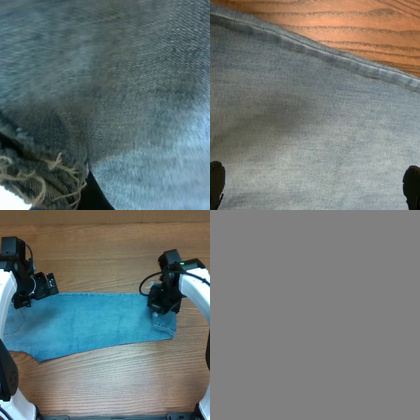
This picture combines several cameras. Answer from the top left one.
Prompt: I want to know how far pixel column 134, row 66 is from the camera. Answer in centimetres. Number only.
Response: 10.9

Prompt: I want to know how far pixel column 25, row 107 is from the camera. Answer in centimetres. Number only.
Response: 10.8

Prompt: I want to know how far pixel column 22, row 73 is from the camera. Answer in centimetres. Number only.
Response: 10.1

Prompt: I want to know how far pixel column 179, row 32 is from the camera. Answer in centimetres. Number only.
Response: 10.4

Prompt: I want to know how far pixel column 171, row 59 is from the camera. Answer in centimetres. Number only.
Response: 11.0

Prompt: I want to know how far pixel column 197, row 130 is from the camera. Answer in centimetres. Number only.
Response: 12.6

